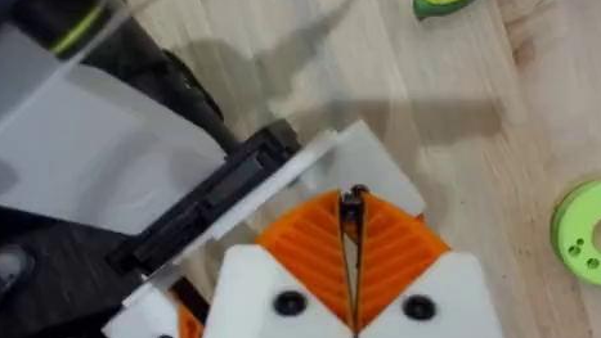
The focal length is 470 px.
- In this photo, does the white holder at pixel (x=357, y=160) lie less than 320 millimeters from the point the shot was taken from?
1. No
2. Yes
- 2
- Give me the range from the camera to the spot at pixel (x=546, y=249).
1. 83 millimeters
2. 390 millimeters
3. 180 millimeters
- 2
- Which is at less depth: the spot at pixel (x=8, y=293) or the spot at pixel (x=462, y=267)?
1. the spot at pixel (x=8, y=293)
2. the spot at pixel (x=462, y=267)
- 2
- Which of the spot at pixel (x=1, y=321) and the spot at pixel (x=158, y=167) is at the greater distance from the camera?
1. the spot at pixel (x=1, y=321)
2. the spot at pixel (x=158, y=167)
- 1
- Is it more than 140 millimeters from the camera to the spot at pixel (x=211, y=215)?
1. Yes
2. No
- 1
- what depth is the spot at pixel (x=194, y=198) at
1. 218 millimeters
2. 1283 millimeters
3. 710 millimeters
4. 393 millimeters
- 1
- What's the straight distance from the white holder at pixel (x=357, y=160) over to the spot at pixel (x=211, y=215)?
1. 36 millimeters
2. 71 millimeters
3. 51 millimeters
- 2
